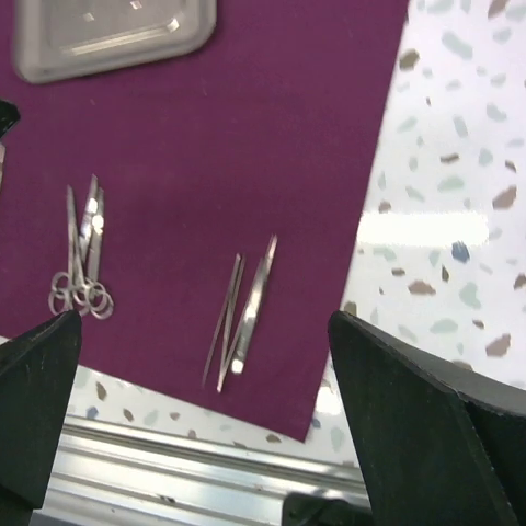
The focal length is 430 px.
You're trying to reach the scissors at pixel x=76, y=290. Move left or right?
left
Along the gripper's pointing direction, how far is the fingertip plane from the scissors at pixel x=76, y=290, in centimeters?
19.5
